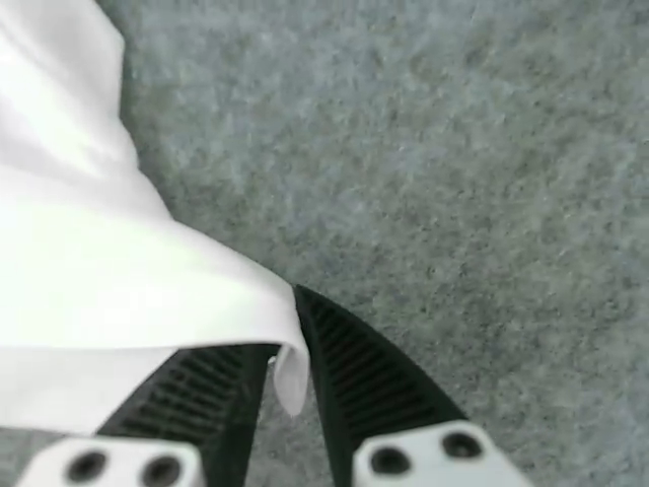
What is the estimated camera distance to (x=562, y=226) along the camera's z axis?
0.421ft

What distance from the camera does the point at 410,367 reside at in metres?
0.096

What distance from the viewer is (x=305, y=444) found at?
135 millimetres

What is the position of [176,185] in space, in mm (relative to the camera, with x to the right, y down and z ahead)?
(-33, -12, 109)

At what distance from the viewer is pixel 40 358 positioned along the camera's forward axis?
4.47 inches

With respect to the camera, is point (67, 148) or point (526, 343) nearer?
point (67, 148)

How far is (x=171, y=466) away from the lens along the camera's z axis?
0.237 feet

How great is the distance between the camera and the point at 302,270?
0.393 ft

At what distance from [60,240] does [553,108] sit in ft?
0.410

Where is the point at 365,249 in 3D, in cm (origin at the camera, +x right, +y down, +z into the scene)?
(1.2, 0.3, 12.1)

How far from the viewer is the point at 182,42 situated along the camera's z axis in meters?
0.101

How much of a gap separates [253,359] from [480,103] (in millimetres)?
82

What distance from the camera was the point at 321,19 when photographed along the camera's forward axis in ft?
0.341

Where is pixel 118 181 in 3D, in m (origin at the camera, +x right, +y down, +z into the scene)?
(-0.045, -0.013, 0.104)

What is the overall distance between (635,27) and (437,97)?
0.181 feet

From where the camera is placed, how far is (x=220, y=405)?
0.287ft

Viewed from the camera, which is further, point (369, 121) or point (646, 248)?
point (646, 248)

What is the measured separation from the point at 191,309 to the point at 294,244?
0.030 meters

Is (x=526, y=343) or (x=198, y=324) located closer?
(x=198, y=324)

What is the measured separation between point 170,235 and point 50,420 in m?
0.058

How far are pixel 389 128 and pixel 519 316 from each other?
0.222 feet
